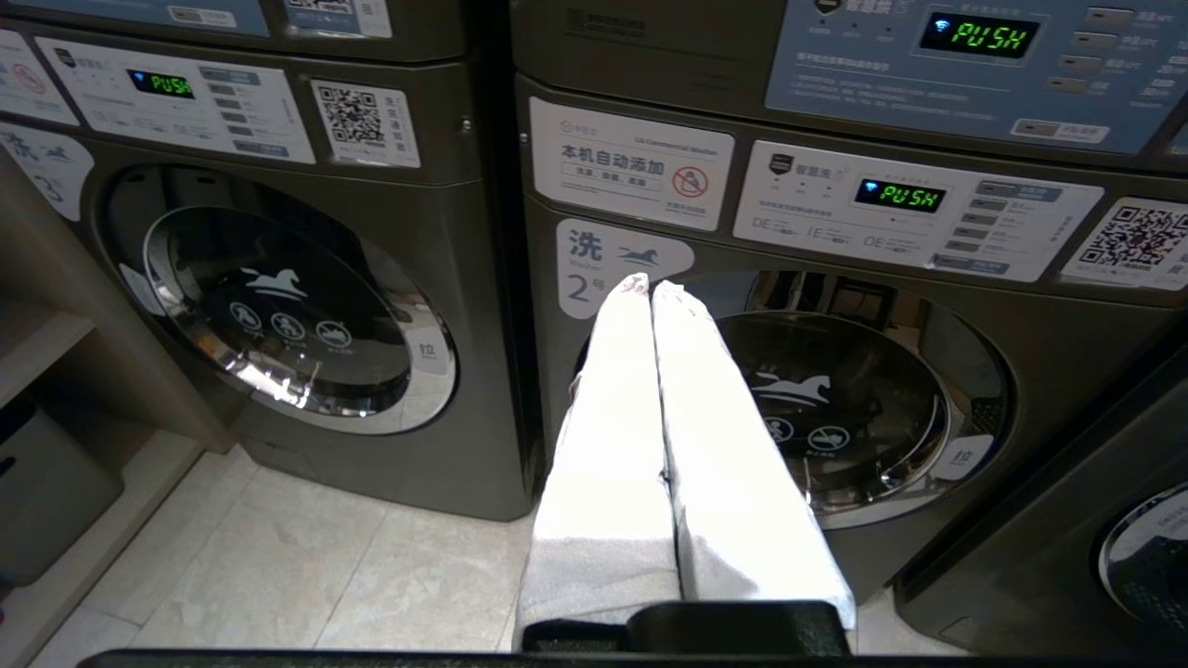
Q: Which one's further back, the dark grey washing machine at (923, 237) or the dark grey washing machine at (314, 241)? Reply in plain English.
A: Checking the dark grey washing machine at (923, 237) against the dark grey washing machine at (314, 241), the farther from the camera turns out to be the dark grey washing machine at (314, 241).
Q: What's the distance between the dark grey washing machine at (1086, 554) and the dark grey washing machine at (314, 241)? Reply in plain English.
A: In the real scene, the dark grey washing machine at (1086, 554) and the dark grey washing machine at (314, 241) are separated by 44in, point to point.
